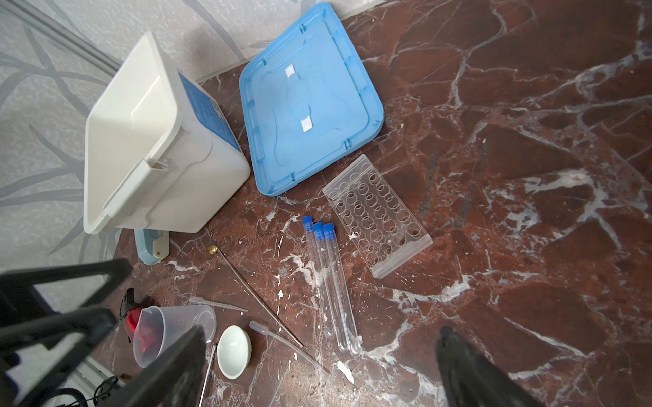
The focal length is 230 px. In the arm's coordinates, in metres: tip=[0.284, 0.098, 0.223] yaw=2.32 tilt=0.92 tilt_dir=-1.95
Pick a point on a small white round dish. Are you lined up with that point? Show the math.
Small white round dish: at (234, 345)
Where the gripper would land if lowered straight down: (402, 305)
Gap right in the image: about -0.254 m
Gap up in the image: about -0.059 m
Image right, in the arm's axes = (cos(yaw), sin(yaw)) = (cos(2.32), sin(2.32)) = (-0.681, 0.732)
Image up, in the arm's axes = (-sin(yaw), cos(yaw)) = (-0.732, -0.681)
Move = gap right * image right + gap up * image up = -0.254 * (-0.681, 0.732) + (-0.059) * (-0.732, -0.681) = (0.216, -0.146) m
New position = tip + move = (0.284, 0.098) + (0.216, -0.146) = (0.500, -0.048) m
Length of the move = sqrt(0.216^2 + (-0.146)^2) = 0.261 m
Lined up (within 0.02 m)? 0.261 >= 0.02, so no
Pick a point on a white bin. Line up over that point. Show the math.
White bin: at (166, 167)
Where the gripper would land if lowered straight down: (402, 305)
Gap right in the image: about -0.273 m
Gap up in the image: about 0.171 m
Image right, in the arm's axes = (cos(yaw), sin(yaw)) = (cos(2.32), sin(2.32)) = (-0.681, 0.732)
Image up, in the arm's axes = (-sin(yaw), cos(yaw)) = (-0.732, -0.681)
Move = gap right * image right + gap up * image up = -0.273 * (-0.681, 0.732) + 0.171 * (-0.732, -0.681) = (0.061, -0.316) m
New position = tip + move = (0.284, 0.098) + (0.061, -0.316) = (0.345, -0.218) m
Length of the move = sqrt(0.061^2 + (-0.316)^2) = 0.322 m
Lined up already (within 0.02 m)? 0.322 >= 0.02, so no
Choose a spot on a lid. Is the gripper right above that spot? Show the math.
Lid: at (311, 100)
Where the gripper would land if lowered straight down: (402, 305)
Gap right in the image: about -0.120 m
Gap up in the image: about 0.325 m
Image right, in the arm's axes = (cos(yaw), sin(yaw)) = (cos(2.32), sin(2.32)) = (-0.681, 0.732)
Image up, in the arm's axes = (-sin(yaw), cos(yaw)) = (-0.732, -0.681)
Move = gap right * image right + gap up * image up = -0.120 * (-0.681, 0.732) + 0.325 * (-0.732, -0.681) = (-0.156, -0.309) m
New position = tip + move = (0.284, 0.098) + (-0.156, -0.309) = (0.128, -0.211) m
Length of the move = sqrt((-0.156)^2 + (-0.309)^2) = 0.346 m
Lined up (within 0.02 m)? 0.346 >= 0.02, so no
